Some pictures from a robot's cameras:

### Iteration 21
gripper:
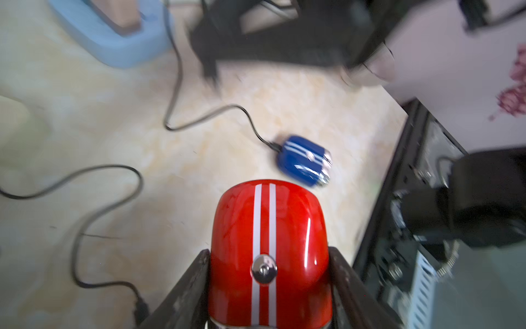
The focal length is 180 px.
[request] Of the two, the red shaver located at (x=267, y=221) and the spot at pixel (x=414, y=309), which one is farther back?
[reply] the spot at pixel (x=414, y=309)
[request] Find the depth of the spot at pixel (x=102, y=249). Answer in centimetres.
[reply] 15.4 centimetres
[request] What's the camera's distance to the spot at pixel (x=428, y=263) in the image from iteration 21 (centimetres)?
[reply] 28.1 centimetres
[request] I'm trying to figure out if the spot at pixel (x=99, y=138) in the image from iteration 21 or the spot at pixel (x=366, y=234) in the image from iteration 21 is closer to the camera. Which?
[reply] the spot at pixel (x=99, y=138) in the image from iteration 21

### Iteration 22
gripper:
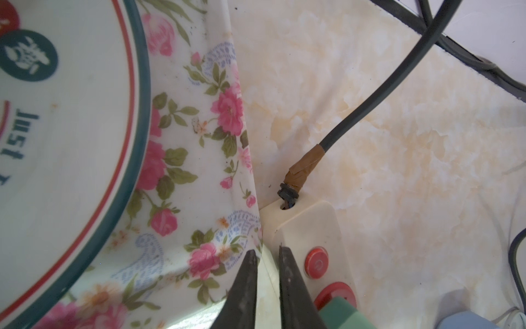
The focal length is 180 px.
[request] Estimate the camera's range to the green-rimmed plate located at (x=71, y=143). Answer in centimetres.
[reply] 7.6 centimetres
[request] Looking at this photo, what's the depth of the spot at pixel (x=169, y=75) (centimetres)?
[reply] 9.7 centimetres
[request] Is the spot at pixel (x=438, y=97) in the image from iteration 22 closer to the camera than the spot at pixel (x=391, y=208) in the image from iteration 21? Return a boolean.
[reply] true
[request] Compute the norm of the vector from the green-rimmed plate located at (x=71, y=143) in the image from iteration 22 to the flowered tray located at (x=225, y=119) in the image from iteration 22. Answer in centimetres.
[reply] 6.7 centimetres
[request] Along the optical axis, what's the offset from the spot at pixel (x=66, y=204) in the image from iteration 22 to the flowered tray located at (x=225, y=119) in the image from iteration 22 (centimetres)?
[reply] 3.4 centimetres
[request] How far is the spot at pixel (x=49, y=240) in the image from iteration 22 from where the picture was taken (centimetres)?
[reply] 6.9 centimetres
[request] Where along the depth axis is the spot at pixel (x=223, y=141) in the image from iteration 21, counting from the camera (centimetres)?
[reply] 23.1 centimetres
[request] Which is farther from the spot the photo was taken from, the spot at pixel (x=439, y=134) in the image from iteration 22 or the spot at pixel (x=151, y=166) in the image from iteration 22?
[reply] the spot at pixel (x=439, y=134) in the image from iteration 22
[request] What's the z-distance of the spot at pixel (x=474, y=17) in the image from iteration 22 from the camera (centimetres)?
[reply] 22.2 centimetres
